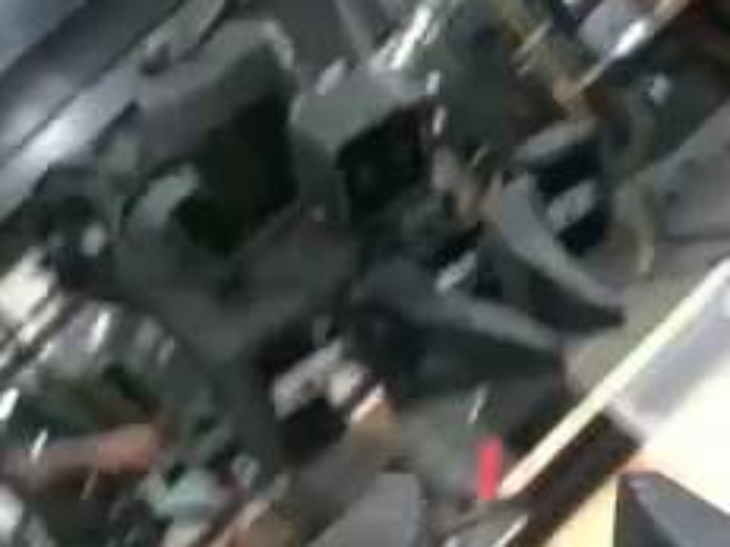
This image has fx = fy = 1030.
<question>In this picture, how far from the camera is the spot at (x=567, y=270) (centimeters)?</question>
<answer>37.6 centimeters</answer>
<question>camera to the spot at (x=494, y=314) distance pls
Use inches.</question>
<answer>14.2 inches</answer>
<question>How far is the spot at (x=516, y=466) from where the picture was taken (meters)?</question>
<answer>0.860 meters</answer>
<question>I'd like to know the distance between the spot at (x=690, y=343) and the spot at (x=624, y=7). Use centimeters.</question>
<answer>419.0 centimeters</answer>
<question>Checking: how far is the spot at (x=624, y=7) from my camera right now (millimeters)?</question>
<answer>4617 millimeters</answer>
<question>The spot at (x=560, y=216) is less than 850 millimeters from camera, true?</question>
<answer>yes</answer>
